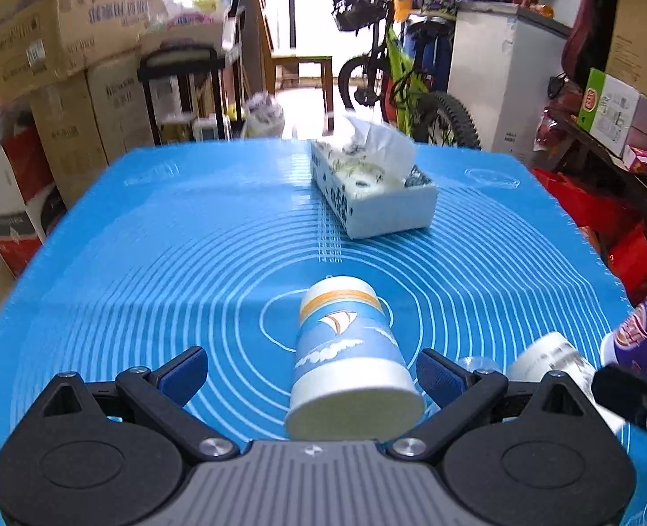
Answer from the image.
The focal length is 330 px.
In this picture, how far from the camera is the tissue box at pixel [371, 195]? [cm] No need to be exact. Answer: 28 cm or so.
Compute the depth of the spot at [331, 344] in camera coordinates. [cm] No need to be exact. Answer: Close to 15 cm.
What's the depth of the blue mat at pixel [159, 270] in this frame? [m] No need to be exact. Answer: About 0.27 m from the camera.
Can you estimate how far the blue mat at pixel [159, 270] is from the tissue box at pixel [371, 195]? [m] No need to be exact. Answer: ~0.20 m
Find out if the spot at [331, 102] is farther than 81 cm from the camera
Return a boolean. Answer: true
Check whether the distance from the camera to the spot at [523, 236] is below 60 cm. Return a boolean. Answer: true
